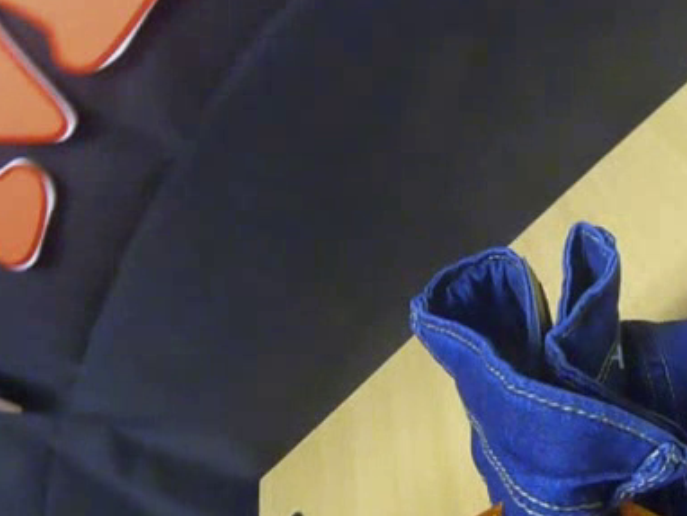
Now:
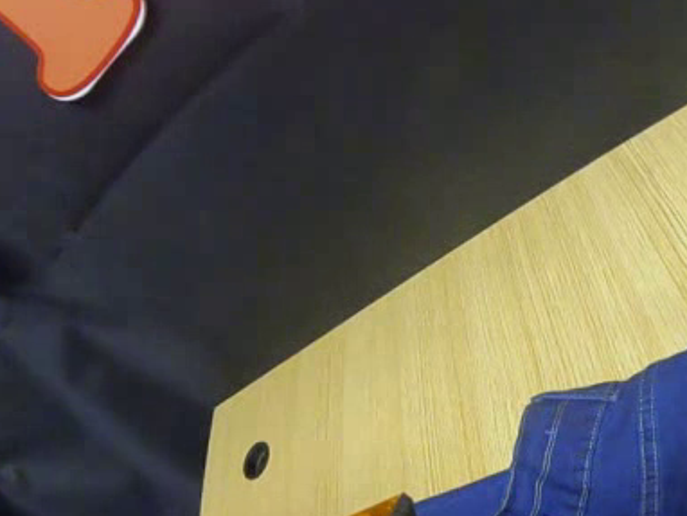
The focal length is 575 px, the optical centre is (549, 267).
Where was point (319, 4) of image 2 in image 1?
[199, 140]
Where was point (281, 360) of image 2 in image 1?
[304, 435]
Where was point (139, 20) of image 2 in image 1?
[50, 194]
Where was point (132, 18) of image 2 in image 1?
[43, 194]
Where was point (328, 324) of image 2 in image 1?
[334, 400]
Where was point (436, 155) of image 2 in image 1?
[370, 245]
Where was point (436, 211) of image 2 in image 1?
[393, 292]
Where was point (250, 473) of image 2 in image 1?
out of view
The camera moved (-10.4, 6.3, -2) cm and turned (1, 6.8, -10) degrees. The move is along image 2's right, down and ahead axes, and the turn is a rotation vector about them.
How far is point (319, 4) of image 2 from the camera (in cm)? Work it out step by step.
Same point in image 1: (199, 140)
Lens distortion: too large to triangulate
Estimated depth ~ 32.8 cm
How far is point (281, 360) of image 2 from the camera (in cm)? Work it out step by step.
Same point in image 1: (304, 435)
Lens distortion: too large to triangulate
Estimated depth ~ 63.4 cm
